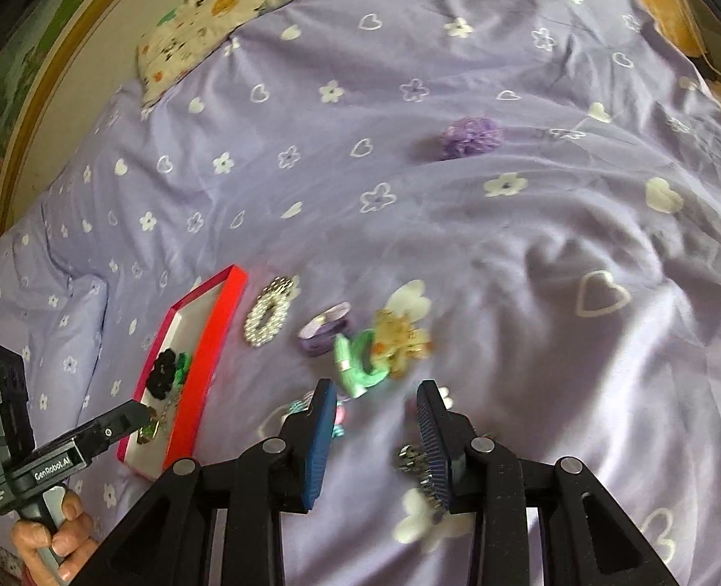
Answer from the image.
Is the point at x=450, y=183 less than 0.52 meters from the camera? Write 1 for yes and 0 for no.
1
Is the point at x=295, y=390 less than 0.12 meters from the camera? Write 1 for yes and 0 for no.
0
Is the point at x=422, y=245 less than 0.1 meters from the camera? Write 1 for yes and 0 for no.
0
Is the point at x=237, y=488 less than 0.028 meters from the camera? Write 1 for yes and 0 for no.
0
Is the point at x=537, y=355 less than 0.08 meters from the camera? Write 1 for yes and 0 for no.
0
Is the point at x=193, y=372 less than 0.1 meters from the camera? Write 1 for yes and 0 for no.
0
